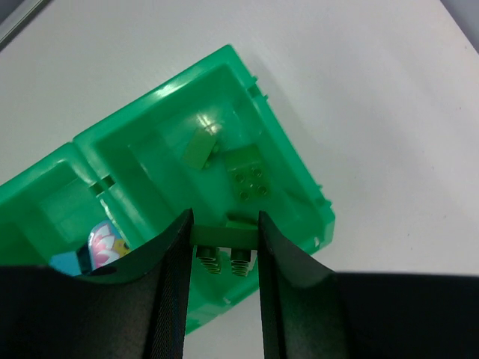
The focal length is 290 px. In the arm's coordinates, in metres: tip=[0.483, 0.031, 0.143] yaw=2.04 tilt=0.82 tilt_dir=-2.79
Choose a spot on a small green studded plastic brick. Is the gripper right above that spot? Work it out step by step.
Small green studded plastic brick: at (223, 241)
Going straight down, the gripper lands at: (226, 216)
Error right in the picture ≈ -0.003 m
Error up in the picture ≈ -0.008 m
Picture right, in the arm's axes = (cos(yaw), sin(yaw)) = (cos(2.04), sin(2.04)) = (-0.452, 0.892)
Picture up, in the arm's axes = (-sin(yaw), cos(yaw)) = (-0.892, -0.452)
Move = error right × picture right + error up × picture up = -0.003 × (-0.452, 0.892) + (-0.008) × (-0.892, -0.452) = (0.008, 0.001) m
Target = tip + move = (0.483, 0.031) + (0.008, 0.001) = (0.491, 0.032) m
Length of the move = √(0.008² + 0.001²) = 0.008 m
Lined up (within 0.02 m)? 0.008 < 0.02, so yes
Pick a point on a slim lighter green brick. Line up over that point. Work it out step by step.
Slim lighter green brick: at (199, 144)
Going straight down, the gripper lands at: (226, 216)
Error right in the picture ≈ -0.016 m
Error up in the picture ≈ 0.042 m
Picture right, in the arm's axes = (cos(yaw), sin(yaw)) = (cos(2.04), sin(2.04)) = (-0.452, 0.892)
Picture up, in the arm's axes = (-sin(yaw), cos(yaw)) = (-0.892, -0.452)
Move = error right × picture right + error up × picture up = -0.016 × (-0.452, 0.892) + 0.042 × (-0.892, -0.452) = (-0.030, -0.033) m
Target = tip + move = (0.483, 0.031) + (-0.030, -0.033) = (0.453, -0.002) m
Length of the move = √((-0.030)² + (-0.033)²) = 0.045 m
Already lined up (within 0.02 m)? 0.045 ≥ 0.02, so no
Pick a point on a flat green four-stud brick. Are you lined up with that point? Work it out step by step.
Flat green four-stud brick: at (251, 179)
Going straight down, the gripper lands at: (226, 216)
Error right in the picture ≈ 0.030 m
Error up in the picture ≈ 0.012 m
Picture right, in the arm's axes = (cos(yaw), sin(yaw)) = (cos(2.04), sin(2.04)) = (-0.452, 0.892)
Picture up, in the arm's axes = (-sin(yaw), cos(yaw)) = (-0.892, -0.452)
Move = error right × picture right + error up × picture up = 0.030 × (-0.452, 0.892) + 0.012 × (-0.892, -0.452) = (-0.024, 0.021) m
Target = tip + move = (0.483, 0.031) + (-0.024, 0.021) = (0.459, 0.052) m
Length of the move = √((-0.024)² + 0.021²) = 0.032 m
Lined up (within 0.02 m)? 0.032 ≥ 0.02, so no
